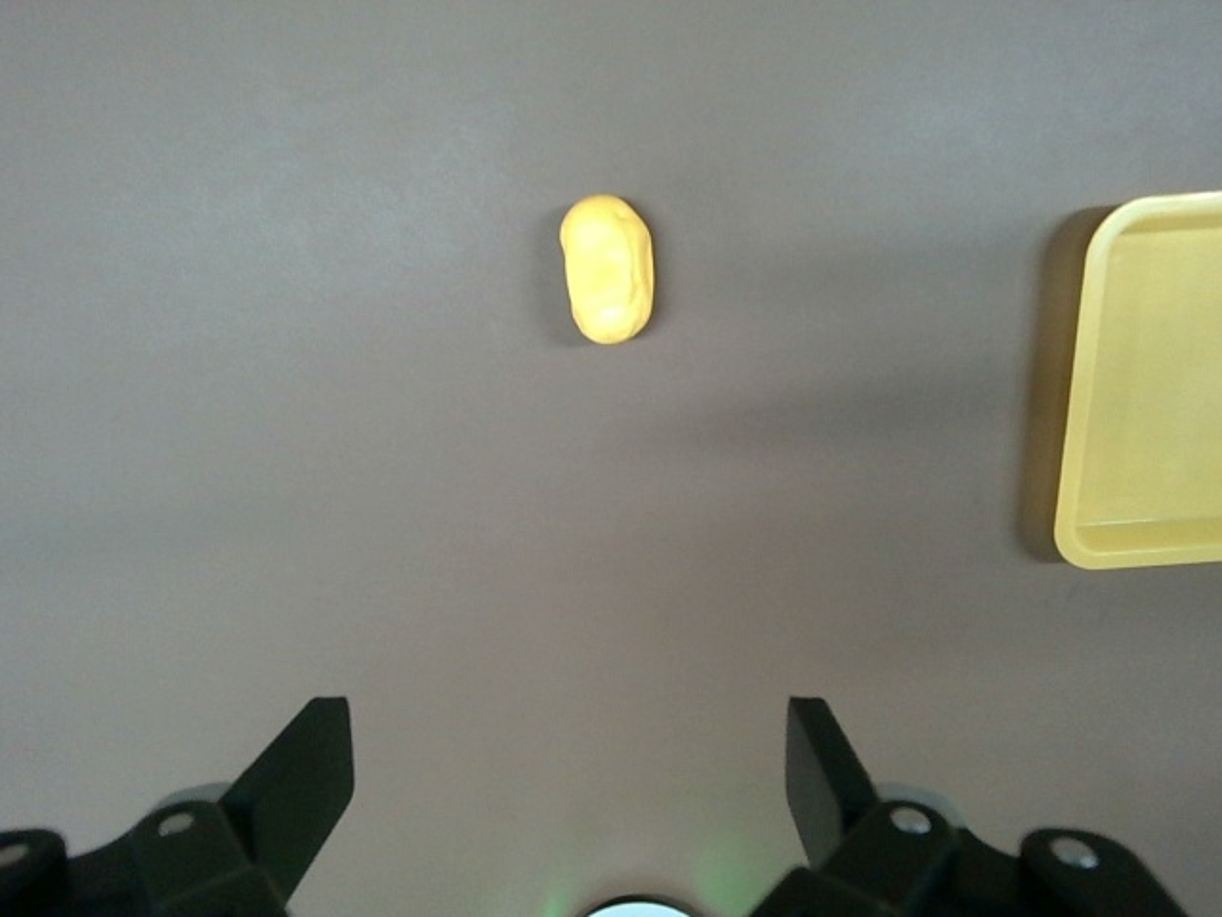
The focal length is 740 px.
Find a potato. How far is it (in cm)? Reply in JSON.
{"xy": [611, 272], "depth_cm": 45.3}
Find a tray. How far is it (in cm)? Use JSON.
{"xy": [1070, 537], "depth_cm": 53.9}
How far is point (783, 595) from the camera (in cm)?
57.6
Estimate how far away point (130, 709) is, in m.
0.612
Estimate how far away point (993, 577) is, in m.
0.570
